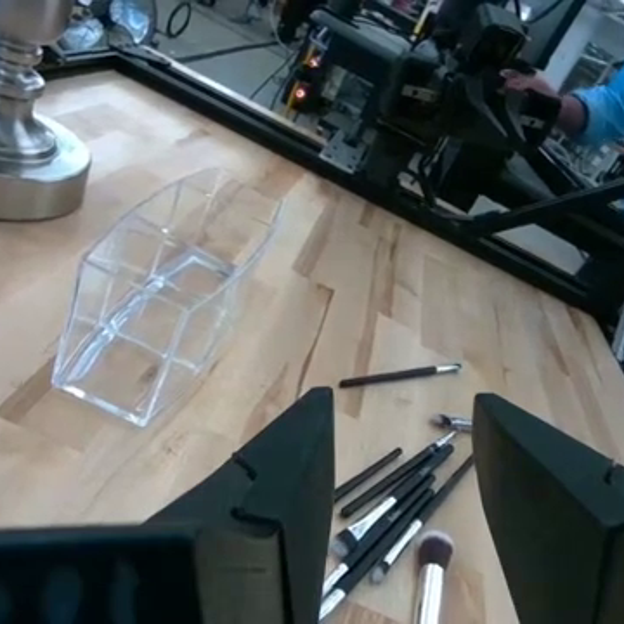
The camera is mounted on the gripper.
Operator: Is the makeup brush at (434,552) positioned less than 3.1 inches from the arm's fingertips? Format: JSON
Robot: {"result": false}
